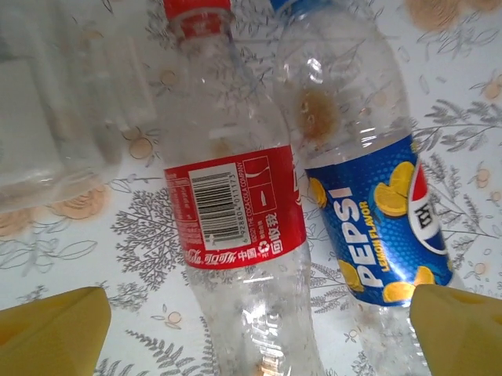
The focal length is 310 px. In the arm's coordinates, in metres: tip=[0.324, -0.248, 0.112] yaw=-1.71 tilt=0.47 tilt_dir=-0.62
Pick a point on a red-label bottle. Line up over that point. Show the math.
Red-label bottle: pixel (236, 207)
Going straight down, the gripper lands at: (241, 270)
Error right in the image ≈ -0.002 m
Error up in the image ≈ 0.026 m
Image right, in the arm's axes = (cos(yaw), sin(yaw)) = (cos(-1.71), sin(-1.71)) = (-0.139, -0.990)
Image up, in the arm's axes = (-sin(yaw), cos(yaw)) = (0.990, -0.139)
Move = error right × image right + error up × image up = -0.002 × (-0.139, -0.990) + 0.026 × (0.990, -0.139) = (0.026, -0.002) m
Target = tip + move = (0.324, -0.248) + (0.026, -0.002) = (0.350, -0.250) m
Distance to move = √(0.026² + (-0.002)²) = 0.026 m
Already lined up (within 0.02 m)? 0.026 ≥ 0.02, so no
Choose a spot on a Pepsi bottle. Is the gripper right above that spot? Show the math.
Pepsi bottle: pixel (376, 227)
Going straight down, the gripper lands at: (241, 270)
Error right in the image ≈ 0.066 m
Error up in the image ≈ 0.013 m
Image right, in the arm's axes = (cos(yaw), sin(yaw)) = (cos(-1.71), sin(-1.71)) = (-0.139, -0.990)
Image up, in the arm's axes = (-sin(yaw), cos(yaw)) = (0.990, -0.139)
Move = error right × image right + error up × image up = 0.066 × (-0.139, -0.990) + 0.013 × (0.990, -0.139) = (0.004, -0.067) m
Target = tip + move = (0.324, -0.248) + (0.004, -0.067) = (0.328, -0.315) m
Distance to move = √(0.004² + (-0.067)²) = 0.067 m
Lined up (within 0.02 m)? 0.067 ≥ 0.02, so no
